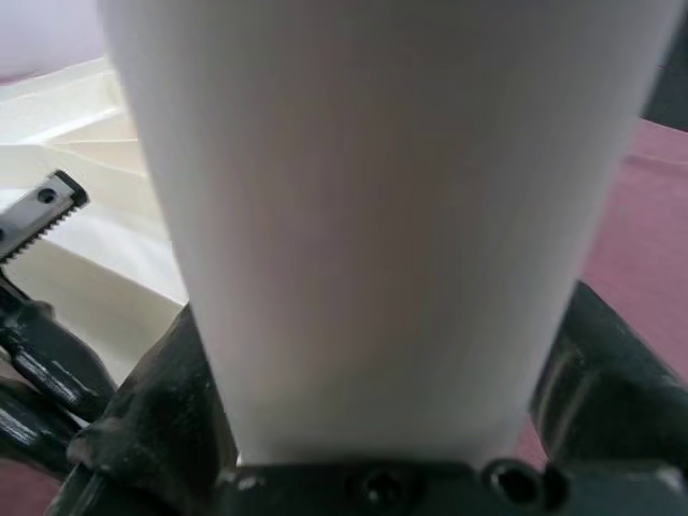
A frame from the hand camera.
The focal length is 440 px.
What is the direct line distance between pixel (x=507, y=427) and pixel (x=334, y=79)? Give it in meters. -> 0.057 m.
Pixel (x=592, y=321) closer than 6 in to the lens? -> Yes.
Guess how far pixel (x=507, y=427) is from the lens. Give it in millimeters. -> 67 mm.
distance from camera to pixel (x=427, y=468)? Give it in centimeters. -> 5.8 cm.
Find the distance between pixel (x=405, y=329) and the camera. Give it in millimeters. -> 55 mm.
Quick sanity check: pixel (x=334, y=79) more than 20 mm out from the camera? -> Yes.
